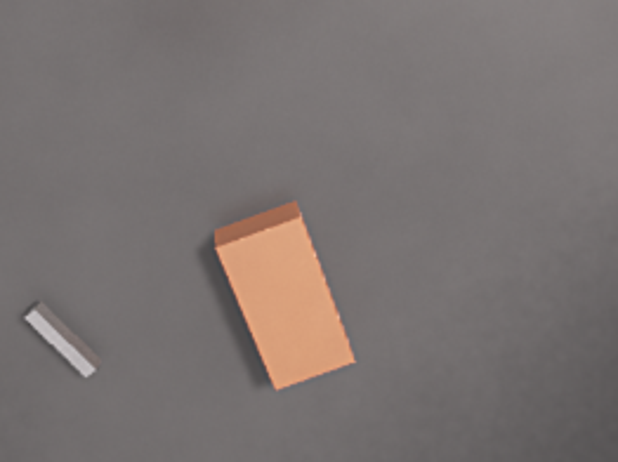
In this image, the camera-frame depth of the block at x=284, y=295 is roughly 35.0 cm.
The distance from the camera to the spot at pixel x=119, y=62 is 33.1 cm.
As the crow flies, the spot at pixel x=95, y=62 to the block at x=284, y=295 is 10.5 cm.
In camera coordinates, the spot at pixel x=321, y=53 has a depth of 33.7 cm.
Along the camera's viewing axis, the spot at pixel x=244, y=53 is 33.4 cm out.
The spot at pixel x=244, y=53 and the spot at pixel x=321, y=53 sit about 2.7 cm from each other.
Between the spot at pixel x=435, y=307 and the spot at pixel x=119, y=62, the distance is 15.2 cm.
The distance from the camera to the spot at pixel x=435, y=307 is 37.8 cm.
